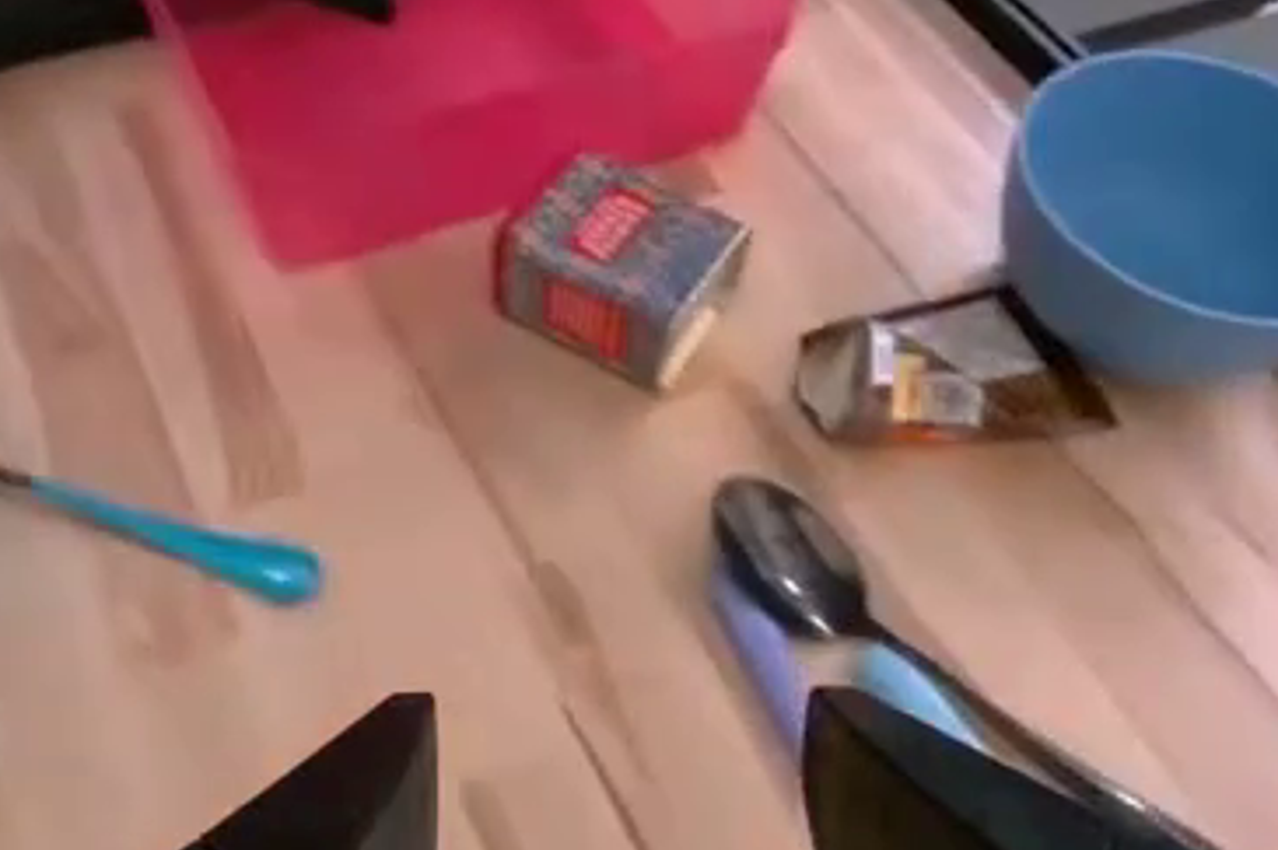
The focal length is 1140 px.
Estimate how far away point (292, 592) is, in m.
0.39
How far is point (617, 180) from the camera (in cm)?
44.6
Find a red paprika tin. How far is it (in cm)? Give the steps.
Position in the image: (617, 271)
Edges: (569, 348), (656, 181)
Size in pixels = √((656 − 569)² + (348 − 181)²) = 188 px
Real size ≈ 7.3 cm
Distance = focal length × real size ÷ size in pixels = 1140 × 7.3 ÷ 188 = 44.3 cm
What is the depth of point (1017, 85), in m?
0.56
